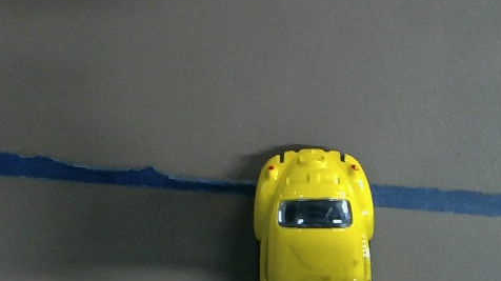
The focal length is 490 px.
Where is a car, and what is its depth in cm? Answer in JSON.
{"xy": [314, 203], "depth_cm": 17.3}
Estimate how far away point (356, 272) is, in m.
0.165
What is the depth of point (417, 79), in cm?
20.6
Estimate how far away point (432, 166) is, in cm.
20.5
